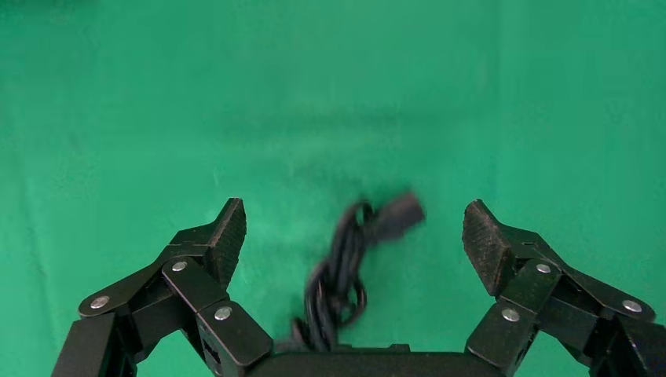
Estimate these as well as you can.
Can you tell me whether point column 6, row 274 or point column 442, row 78 is closer to the camera?
Point column 442, row 78
Has point column 194, row 42 got more than 50 centimetres of space between it and the camera?
No
depth of point column 203, row 285
Give it in centimeters.
Approximately 9.7 centimetres
